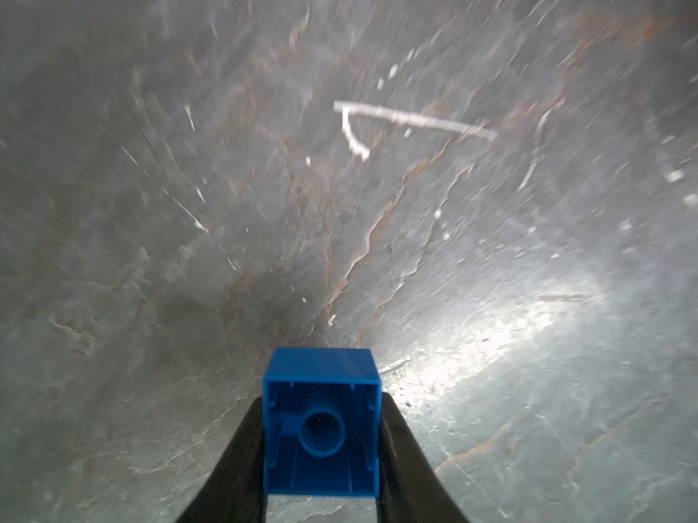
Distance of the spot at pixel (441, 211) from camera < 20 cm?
yes
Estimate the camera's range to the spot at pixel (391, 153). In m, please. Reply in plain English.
Measured from the camera, the spot at pixel (391, 153) is 0.126 m away.
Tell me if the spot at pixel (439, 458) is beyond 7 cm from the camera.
yes
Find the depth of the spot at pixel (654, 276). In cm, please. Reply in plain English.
The depth of the spot at pixel (654, 276) is 14.0 cm.
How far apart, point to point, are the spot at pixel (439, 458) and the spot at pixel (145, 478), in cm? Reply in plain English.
The spot at pixel (145, 478) lies at a distance from the spot at pixel (439, 458) of about 12.9 cm.
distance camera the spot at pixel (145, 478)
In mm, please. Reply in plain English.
The camera is separated from the spot at pixel (145, 478) by 124 mm.
